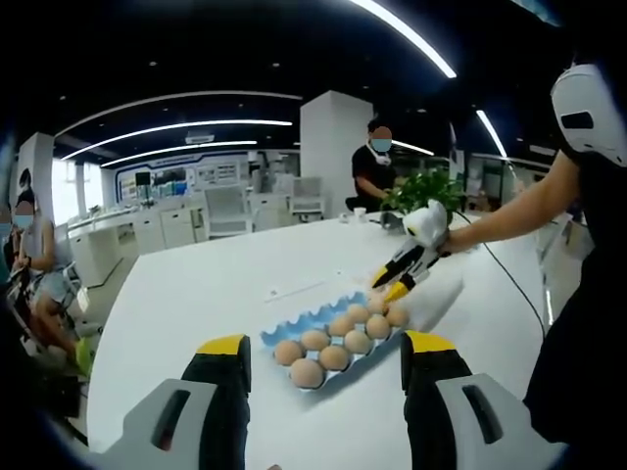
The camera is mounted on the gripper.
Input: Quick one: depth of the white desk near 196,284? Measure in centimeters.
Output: Around 52.9 cm
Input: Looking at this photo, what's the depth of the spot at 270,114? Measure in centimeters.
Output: Around 437.4 cm
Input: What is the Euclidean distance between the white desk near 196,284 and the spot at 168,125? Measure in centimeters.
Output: Around 538.2 cm
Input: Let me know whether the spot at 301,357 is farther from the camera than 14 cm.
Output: Yes
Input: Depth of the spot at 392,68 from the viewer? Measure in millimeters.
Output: Around 2349 mm
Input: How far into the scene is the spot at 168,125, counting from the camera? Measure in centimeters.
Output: Around 352.0 cm
